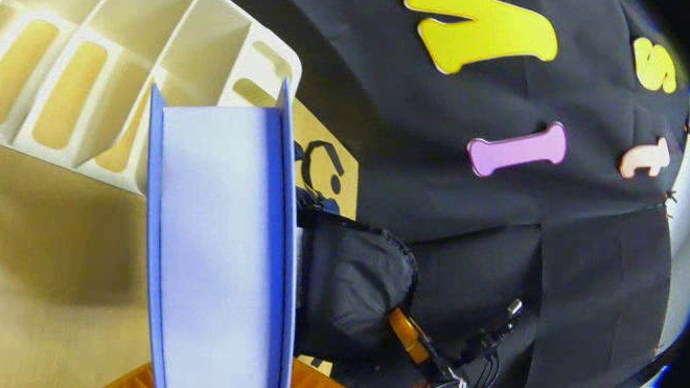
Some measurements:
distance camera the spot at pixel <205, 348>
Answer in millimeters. 76
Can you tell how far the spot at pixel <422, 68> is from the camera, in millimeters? 613
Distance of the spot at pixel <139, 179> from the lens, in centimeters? 34.6
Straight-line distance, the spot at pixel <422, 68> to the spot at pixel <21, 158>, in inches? 26.5
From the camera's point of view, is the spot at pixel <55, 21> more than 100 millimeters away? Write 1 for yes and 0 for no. 1
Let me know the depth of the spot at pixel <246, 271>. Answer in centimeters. 8.4
